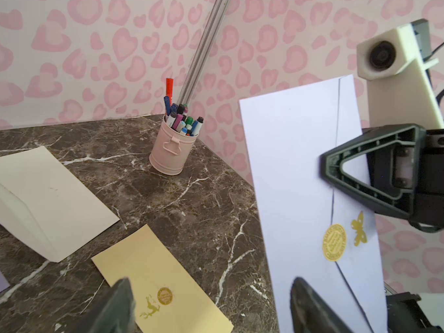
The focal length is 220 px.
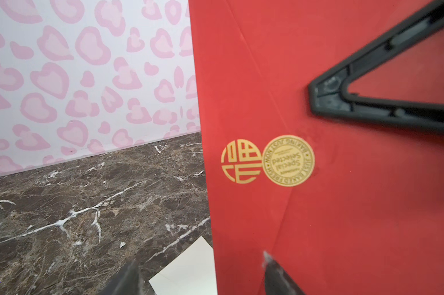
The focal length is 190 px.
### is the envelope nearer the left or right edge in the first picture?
left

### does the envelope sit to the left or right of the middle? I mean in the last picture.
right

